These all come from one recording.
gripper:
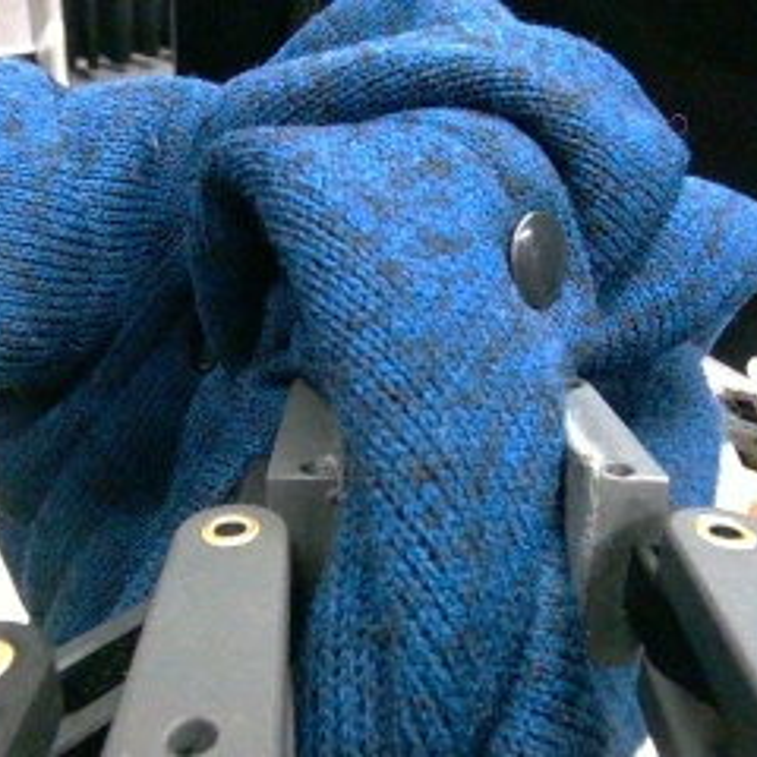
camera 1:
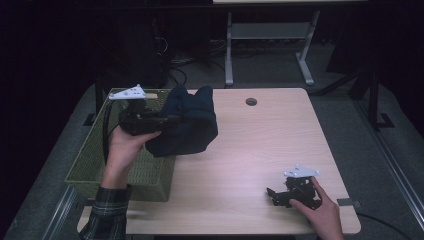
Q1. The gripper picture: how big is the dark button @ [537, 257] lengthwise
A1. 1.2 centimeters

